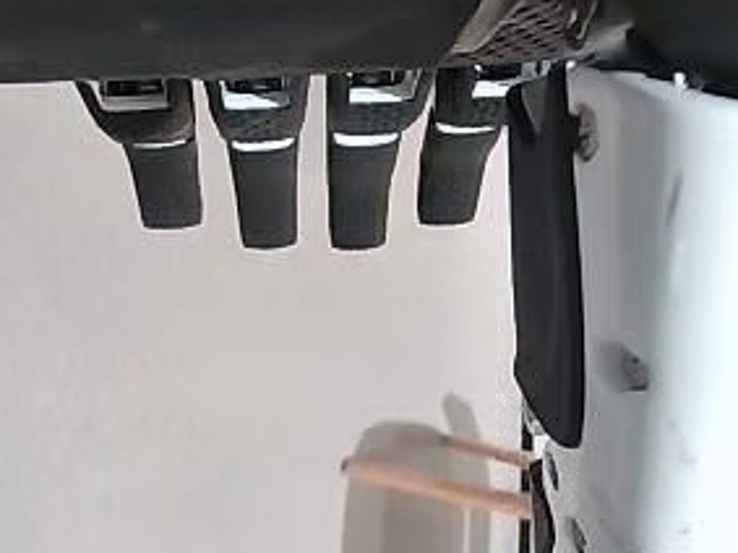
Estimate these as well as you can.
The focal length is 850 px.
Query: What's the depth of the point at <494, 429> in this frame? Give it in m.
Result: 1.617 m.
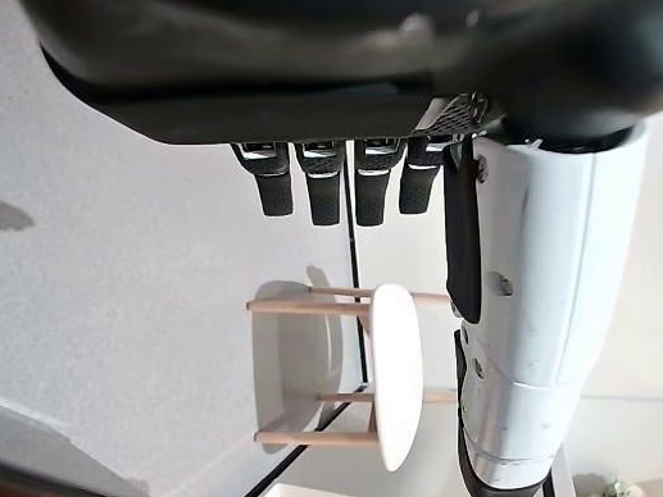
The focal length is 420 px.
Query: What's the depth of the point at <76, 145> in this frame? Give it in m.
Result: 0.678 m.
